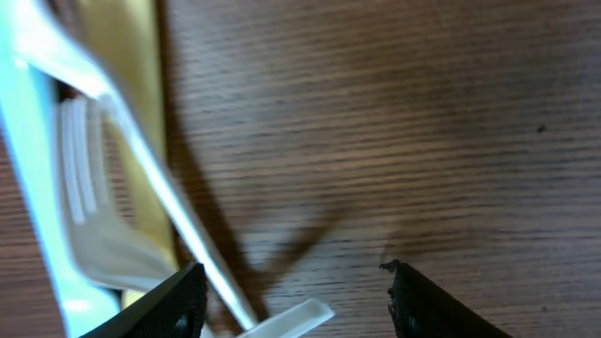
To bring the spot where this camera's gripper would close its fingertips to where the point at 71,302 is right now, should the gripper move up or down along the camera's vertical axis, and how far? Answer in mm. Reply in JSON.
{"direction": "down", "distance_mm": 18}

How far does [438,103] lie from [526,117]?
0.026 metres

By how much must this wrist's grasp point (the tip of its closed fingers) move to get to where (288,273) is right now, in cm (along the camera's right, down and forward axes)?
(-0.4, 0.5, 1.8)

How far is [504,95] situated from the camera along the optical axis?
86 mm

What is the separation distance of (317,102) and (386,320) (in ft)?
0.280

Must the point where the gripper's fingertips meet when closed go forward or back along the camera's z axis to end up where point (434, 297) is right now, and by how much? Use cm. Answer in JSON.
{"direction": "back", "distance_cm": 2.5}

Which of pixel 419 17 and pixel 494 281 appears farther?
pixel 494 281

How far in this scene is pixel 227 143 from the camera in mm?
100

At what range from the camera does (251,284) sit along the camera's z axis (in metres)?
0.117

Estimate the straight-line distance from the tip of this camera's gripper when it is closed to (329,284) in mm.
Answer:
23

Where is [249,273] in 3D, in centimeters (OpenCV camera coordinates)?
(-1.9, 3.9, 11.5)

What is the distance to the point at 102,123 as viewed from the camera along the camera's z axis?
0.325 ft

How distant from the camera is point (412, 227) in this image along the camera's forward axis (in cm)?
10.2

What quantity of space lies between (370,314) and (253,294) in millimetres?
46

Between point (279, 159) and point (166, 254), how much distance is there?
57 millimetres

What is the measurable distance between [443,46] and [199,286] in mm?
99

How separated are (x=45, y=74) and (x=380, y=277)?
12.7 cm

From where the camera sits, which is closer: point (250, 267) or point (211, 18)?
point (211, 18)

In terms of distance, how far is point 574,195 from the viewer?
9.3cm

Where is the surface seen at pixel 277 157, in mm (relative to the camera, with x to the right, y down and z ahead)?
(-8, -4, 100)

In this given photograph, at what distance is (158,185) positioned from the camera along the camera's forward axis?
100mm

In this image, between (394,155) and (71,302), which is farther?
(71,302)

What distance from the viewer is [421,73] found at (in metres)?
0.087

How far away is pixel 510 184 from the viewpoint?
94 millimetres

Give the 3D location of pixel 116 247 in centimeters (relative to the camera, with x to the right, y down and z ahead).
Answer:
(-6.7, 2.8, 11.1)
